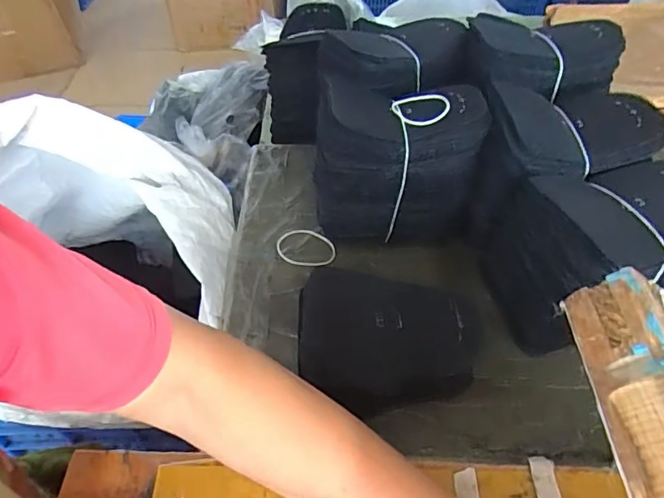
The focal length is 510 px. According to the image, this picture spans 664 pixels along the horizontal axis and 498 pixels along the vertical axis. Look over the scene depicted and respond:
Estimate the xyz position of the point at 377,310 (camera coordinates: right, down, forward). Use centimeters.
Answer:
(3.7, 5.1, 42.5)

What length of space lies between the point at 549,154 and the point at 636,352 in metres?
0.290

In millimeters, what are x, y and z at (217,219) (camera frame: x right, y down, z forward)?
(-131, -34, 581)

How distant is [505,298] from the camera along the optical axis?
1.637ft

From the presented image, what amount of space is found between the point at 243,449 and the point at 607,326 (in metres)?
0.210

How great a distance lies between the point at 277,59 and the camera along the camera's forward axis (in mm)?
632

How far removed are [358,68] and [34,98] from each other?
0.378 metres

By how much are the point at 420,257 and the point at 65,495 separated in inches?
14.60

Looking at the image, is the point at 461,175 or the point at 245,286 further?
the point at 245,286

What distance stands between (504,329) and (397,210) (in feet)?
0.493

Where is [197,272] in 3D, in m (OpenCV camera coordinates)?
(-0.134, 0.023, 0.508)

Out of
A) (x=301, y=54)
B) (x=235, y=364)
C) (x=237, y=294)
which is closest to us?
(x=235, y=364)

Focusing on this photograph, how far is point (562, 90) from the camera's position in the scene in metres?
0.528

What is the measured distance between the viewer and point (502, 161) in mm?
450

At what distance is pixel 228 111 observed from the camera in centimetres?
104.0

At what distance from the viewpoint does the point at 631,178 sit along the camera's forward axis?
451 millimetres

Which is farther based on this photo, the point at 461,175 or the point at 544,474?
the point at 461,175

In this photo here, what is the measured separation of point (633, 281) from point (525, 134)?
11.03 inches

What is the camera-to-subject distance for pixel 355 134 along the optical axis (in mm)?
436

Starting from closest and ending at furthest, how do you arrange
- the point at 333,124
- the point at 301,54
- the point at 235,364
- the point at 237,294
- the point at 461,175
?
the point at 235,364, the point at 333,124, the point at 461,175, the point at 237,294, the point at 301,54

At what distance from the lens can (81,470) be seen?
36.4 centimetres

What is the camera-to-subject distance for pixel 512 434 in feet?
1.445

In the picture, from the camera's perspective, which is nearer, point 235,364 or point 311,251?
point 235,364
